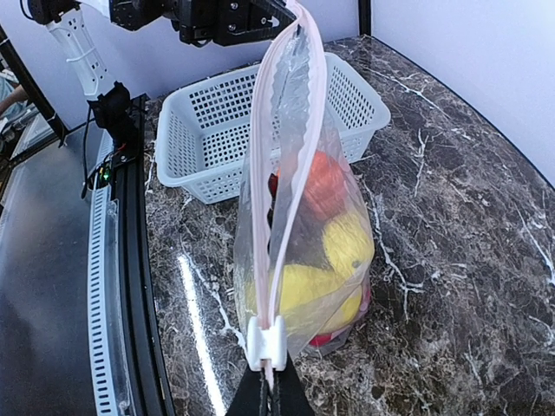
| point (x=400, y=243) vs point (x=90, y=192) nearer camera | point (x=400, y=243) |
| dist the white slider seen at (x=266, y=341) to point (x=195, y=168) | 0.46 meters |
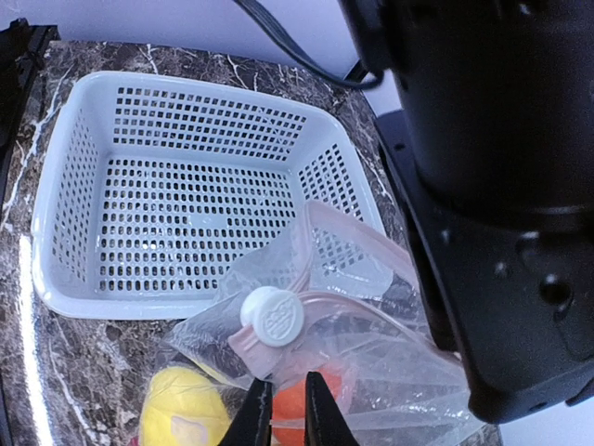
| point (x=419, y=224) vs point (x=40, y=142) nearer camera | point (x=419, y=224) |
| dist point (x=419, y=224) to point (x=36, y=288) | 0.24 meters |
